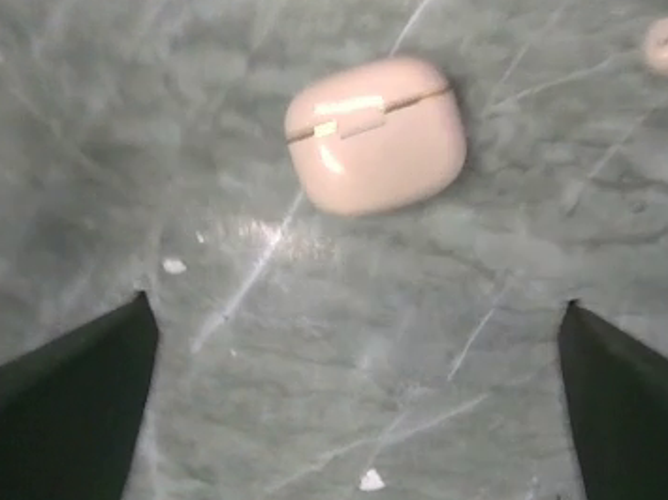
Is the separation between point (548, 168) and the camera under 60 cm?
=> Yes
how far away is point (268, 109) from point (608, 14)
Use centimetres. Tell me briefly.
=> About 11.3 cm.
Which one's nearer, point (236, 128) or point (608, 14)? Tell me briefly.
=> Closer: point (608, 14)
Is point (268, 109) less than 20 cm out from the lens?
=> No
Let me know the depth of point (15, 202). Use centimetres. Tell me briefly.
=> 27.9 cm or so.
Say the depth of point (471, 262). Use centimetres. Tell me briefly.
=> It's about 24.5 cm away.
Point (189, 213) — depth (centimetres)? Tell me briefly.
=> Depth: 26.4 cm.
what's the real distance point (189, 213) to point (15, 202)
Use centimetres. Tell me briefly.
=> 6.8 cm
